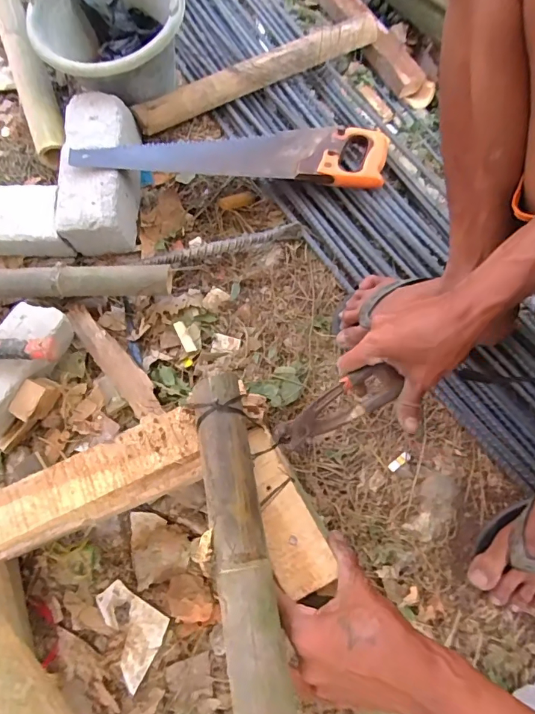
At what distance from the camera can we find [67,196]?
2.225ft

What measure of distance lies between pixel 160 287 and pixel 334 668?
49.8 centimetres

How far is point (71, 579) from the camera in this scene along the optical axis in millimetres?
582

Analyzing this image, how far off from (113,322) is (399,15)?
881mm

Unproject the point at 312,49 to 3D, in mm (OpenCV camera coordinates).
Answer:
(84, -575, 819)

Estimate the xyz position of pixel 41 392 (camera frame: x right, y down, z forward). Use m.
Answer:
(-0.305, 0.047, 0.599)

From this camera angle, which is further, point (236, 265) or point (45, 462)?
point (236, 265)

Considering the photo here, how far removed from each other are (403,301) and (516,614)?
0.410 m

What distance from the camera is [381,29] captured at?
2.825 feet

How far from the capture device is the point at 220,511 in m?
0.394

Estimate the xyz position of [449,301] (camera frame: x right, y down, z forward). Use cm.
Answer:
(16.9, -5.2, 42.2)

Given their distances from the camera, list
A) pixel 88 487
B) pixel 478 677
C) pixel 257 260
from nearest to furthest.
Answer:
pixel 478 677
pixel 88 487
pixel 257 260

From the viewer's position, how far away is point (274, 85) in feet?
2.676

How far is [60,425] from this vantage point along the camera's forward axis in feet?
2.107

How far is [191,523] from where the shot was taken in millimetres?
603

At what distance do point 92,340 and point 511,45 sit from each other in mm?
606

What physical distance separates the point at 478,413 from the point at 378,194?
0.378 meters

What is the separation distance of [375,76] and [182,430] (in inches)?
31.77

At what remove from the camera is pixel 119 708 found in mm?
530

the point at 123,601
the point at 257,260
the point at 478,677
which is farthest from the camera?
the point at 257,260

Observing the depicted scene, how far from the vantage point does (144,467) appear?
0.457 meters

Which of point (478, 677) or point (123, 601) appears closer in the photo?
point (478, 677)

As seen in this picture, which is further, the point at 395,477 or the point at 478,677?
the point at 395,477
